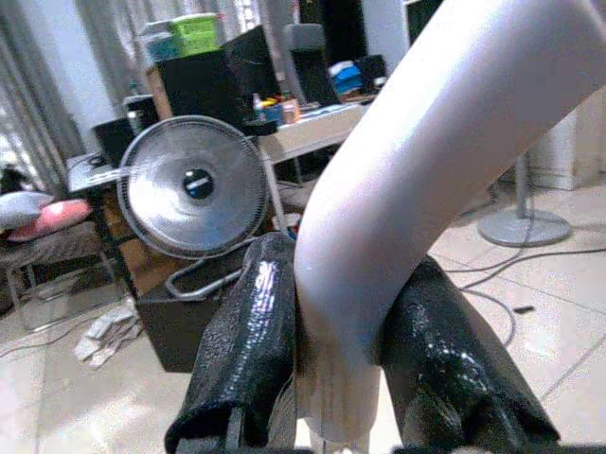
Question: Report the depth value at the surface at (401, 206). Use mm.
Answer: 60 mm

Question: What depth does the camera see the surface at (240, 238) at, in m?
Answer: 1.142 m

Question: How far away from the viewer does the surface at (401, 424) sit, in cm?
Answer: 6.8 cm

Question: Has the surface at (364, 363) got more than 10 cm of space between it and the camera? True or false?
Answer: false

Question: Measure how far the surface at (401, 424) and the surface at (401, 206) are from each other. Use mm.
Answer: 39 mm

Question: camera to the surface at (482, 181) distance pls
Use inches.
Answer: 2.5 in

